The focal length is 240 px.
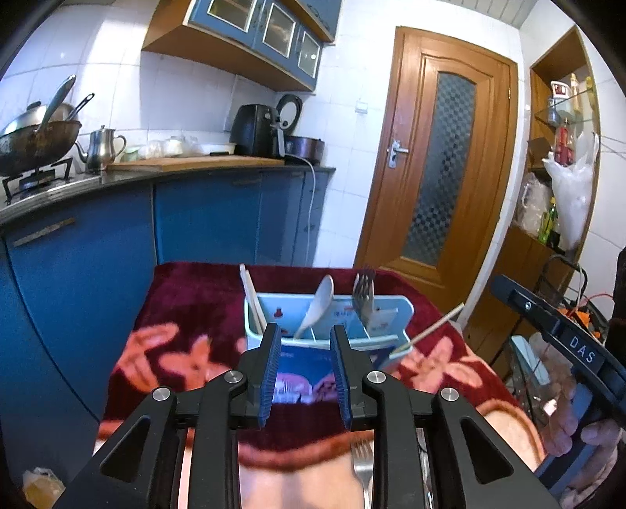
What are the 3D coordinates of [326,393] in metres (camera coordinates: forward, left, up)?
(0.243, -0.021, -0.139)

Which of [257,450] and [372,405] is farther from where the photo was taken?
[257,450]

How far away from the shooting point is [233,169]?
67.5cm

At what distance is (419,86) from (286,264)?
1.37 metres

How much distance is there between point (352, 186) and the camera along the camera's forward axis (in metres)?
1.49

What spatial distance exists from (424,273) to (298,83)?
1.46 meters

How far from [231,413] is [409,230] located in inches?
60.91

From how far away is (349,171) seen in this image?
1.46 m

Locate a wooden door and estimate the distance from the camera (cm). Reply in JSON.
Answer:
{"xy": [438, 164], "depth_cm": 120.2}

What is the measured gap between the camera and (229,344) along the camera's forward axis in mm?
313

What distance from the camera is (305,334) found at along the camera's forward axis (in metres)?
0.25

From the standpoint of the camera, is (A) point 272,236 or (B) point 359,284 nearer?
(B) point 359,284

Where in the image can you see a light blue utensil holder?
(327,338)

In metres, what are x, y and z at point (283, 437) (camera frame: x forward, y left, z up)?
(0.203, 0.025, -0.174)

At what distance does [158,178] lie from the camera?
45.4 centimetres

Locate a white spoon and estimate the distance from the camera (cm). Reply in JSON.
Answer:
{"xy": [317, 305], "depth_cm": 24.5}

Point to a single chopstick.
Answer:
(434, 325)

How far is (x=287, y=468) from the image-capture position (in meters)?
0.17

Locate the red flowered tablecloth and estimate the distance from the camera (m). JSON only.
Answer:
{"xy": [188, 313], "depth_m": 0.348}

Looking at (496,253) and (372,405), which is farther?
(496,253)

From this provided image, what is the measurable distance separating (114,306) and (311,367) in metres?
0.52

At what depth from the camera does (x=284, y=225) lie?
115.9 centimetres
